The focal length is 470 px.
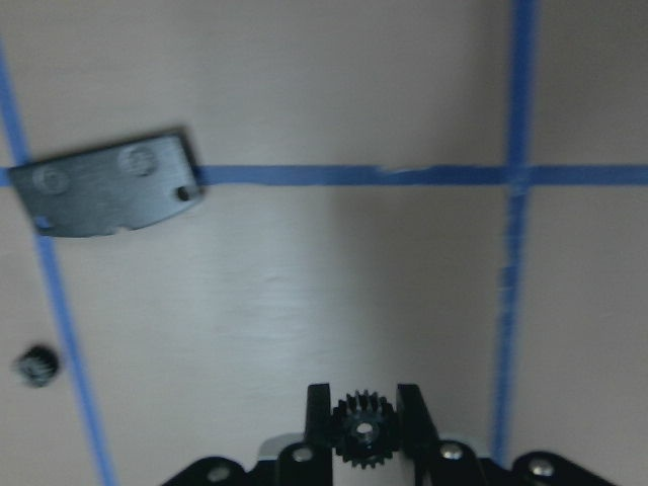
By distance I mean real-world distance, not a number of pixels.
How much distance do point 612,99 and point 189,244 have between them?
0.21 metres

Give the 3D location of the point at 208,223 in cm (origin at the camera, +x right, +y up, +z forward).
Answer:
(-6.0, 1.1, 23.7)

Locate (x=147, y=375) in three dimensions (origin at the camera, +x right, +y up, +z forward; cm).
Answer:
(-10.4, -7.5, 27.1)

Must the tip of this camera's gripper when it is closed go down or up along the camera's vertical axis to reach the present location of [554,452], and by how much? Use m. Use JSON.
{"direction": "down", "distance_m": 0.063}

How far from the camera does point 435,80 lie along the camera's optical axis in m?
0.21

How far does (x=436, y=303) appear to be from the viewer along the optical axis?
0.24 meters

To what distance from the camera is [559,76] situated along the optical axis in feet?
0.67

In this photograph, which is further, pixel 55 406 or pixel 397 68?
pixel 55 406

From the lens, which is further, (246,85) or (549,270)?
(549,270)

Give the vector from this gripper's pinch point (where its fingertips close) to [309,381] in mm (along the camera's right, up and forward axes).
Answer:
(-22, -20, 106)

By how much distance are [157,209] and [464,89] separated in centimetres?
15.3

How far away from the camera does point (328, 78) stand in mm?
211

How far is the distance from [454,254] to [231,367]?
0.451 feet

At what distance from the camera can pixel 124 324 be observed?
0.855 ft

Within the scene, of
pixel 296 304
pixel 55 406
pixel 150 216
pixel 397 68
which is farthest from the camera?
pixel 55 406

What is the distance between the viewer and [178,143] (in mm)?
217

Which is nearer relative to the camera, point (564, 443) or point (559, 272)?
point (559, 272)

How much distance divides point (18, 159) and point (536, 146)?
0.817 feet

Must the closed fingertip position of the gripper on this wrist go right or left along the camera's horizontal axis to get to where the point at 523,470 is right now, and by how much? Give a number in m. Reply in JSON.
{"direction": "right", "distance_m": 0.031}

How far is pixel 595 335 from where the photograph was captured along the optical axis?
24.5 cm

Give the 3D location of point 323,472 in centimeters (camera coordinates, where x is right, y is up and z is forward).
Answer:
(-0.1, -5.2, 10.7)

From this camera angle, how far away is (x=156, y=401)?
277 mm

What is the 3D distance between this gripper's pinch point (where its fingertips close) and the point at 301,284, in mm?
97

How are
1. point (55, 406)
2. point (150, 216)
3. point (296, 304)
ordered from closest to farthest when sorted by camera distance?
point (150, 216)
point (296, 304)
point (55, 406)

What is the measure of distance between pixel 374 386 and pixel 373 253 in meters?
0.08

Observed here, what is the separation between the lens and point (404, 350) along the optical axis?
0.837 feet

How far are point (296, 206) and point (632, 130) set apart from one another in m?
0.16
